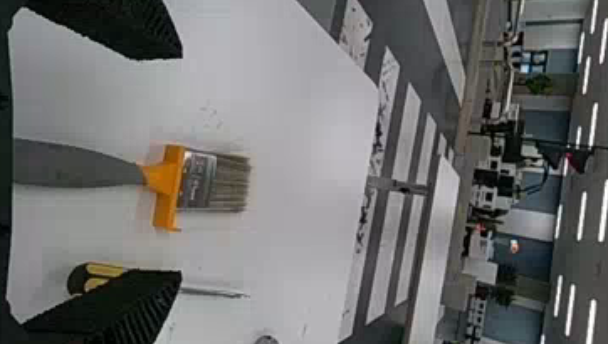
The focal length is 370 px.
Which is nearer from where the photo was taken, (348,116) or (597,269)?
(348,116)

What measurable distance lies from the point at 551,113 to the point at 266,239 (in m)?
13.269

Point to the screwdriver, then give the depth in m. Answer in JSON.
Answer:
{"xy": [214, 292], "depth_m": 0.333}

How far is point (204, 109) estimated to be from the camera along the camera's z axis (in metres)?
0.302

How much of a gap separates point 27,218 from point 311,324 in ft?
1.357

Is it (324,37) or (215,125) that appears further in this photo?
(324,37)

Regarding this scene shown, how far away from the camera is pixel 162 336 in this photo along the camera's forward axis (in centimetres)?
29.8

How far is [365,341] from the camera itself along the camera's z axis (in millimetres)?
3208

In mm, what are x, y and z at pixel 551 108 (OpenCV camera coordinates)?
(7735, -1996, 10954)

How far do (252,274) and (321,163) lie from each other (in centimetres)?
17.4

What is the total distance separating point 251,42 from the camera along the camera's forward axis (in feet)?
1.105

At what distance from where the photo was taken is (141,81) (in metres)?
0.251

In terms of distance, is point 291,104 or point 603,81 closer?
point 291,104

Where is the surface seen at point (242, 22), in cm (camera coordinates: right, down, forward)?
(-5.4, -13.4, 32.4)

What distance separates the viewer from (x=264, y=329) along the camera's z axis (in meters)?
0.426

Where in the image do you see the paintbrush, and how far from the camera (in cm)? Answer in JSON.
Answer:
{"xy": [200, 182], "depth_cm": 28.6}

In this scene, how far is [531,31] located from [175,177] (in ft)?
45.812

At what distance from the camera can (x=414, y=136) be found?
3708 millimetres

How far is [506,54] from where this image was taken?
6720 mm
